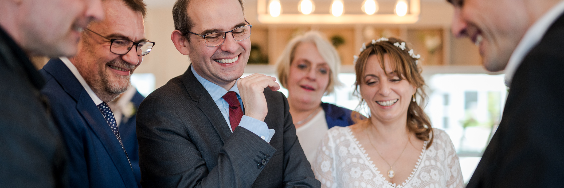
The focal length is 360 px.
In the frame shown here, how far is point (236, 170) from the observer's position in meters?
1.14

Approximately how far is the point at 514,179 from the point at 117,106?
9.12 feet

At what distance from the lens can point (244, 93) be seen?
1299mm

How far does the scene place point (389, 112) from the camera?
1893mm

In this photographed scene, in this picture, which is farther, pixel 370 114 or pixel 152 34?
pixel 152 34

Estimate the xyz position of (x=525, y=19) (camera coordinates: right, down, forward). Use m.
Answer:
(0.44, -0.13, 0.64)

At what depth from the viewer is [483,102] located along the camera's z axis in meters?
5.29

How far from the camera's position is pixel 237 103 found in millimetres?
1437

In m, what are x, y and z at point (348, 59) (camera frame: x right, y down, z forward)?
(1.03, -0.53, 5.57)

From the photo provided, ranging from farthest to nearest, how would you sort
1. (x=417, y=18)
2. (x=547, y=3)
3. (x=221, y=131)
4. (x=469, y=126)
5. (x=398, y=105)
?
1. (x=469, y=126)
2. (x=417, y=18)
3. (x=398, y=105)
4. (x=221, y=131)
5. (x=547, y=3)

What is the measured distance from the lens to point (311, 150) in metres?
2.38

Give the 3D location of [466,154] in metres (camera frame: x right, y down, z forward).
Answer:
(2.60, 0.86, 5.04)

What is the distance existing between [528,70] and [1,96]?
0.77 meters

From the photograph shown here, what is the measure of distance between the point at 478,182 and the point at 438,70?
202 inches

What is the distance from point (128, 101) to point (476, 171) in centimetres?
275

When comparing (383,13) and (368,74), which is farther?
(383,13)

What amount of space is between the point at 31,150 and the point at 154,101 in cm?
79

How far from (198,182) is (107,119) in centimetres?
52

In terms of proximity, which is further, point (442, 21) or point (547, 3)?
point (442, 21)

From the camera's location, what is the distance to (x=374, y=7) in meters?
2.72

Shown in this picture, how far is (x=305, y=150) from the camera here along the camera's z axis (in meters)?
2.37

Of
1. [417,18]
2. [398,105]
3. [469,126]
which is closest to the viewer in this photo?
[398,105]

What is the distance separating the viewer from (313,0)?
5.35 meters
